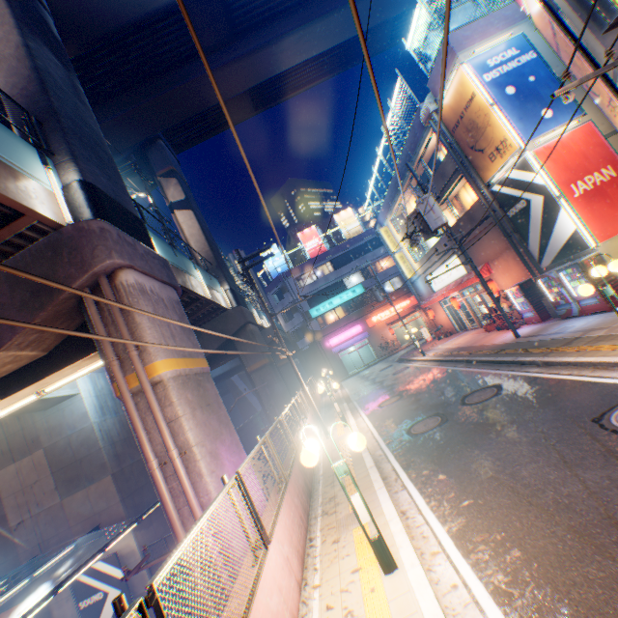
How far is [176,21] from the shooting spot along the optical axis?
19.3m

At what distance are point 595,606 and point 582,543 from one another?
0.84 meters

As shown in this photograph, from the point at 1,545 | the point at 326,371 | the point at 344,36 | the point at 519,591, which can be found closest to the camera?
the point at 519,591

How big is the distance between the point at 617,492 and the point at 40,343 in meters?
12.4

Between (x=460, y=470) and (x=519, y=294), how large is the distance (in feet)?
38.1

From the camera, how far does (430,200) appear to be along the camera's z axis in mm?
14375

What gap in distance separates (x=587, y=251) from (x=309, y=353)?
106ft

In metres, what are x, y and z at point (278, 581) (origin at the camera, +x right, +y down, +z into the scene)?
(-0.44, 3.99, 4.52)

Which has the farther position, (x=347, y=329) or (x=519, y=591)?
(x=347, y=329)

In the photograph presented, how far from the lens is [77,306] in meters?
8.38

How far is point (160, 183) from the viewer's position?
25.1m

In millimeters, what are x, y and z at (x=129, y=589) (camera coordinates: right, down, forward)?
(-8809, 13794, 15195)

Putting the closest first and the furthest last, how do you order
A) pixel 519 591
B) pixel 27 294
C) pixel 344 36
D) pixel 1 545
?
pixel 519 591 → pixel 27 294 → pixel 1 545 → pixel 344 36

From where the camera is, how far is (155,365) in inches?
311

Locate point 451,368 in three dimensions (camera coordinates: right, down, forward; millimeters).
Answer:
(7299, 3043, 15836)

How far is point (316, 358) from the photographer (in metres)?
39.9

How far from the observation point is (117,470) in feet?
57.0

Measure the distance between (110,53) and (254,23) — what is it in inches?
383

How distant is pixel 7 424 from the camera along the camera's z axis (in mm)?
17609

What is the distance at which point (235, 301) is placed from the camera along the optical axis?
2238 cm

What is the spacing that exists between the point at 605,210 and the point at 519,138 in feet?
13.6

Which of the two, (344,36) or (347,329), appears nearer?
(344,36)

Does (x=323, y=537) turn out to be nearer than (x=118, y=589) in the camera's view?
Yes
